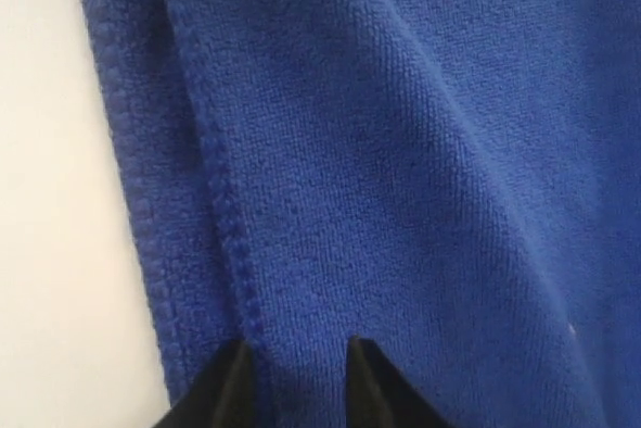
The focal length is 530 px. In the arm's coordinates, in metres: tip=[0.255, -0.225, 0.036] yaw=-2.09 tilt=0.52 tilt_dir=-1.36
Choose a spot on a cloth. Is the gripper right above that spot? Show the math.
Cloth: pixel (401, 196)
Spot straight below the gripper: (285, 369)
Gap right in the picture ≈ 0.029 m
Gap up in the picture ≈ 0.042 m
Picture right, in the arm's axes = (cos(yaw), sin(yaw)) = (cos(-2.09), sin(-2.09)) = (-0.496, -0.868)
Picture up, in the arm's axes = (-sin(yaw), cos(yaw)) = (0.868, -0.496)
Move = gap right · picture right + gap up · picture up = 0.029 · (-0.496, -0.868) + 0.042 · (0.868, -0.496) = (0.022, -0.046) m
Goal = tip + move = (0.255, -0.225) + (0.022, -0.046) = (0.277, -0.271) m
Length of the move = √(0.022² + (-0.046)²) = 0.051 m
Lined up (within 0.02 m)? 0.051 ≥ 0.02, so no
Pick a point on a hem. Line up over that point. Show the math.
Hem: pixel (231, 229)
Spot straight below the gripper: (285, 369)
Gap right in the picture ≈ -0.014 m
Gap up in the picture ≈ 0.033 m
Picture right, in the arm's axes = (cos(yaw), sin(yaw)) = (cos(-2.09), sin(-2.09)) = (-0.496, -0.868)
Picture up, in the arm's axes = (-sin(yaw), cos(yaw)) = (0.868, -0.496)
Move = gap right · picture right + gap up · picture up = -0.014 · (-0.496, -0.868) + 0.033 · (0.868, -0.496) = (0.036, -0.004) m
Goal = tip + move = (0.255, -0.225) + (0.036, -0.004) = (0.291, -0.229) m
Length of the move = √(0.036² + (-0.004)²) = 0.036 m
Lined up already (within 0.02 m)? 0.036 ≥ 0.02, so no
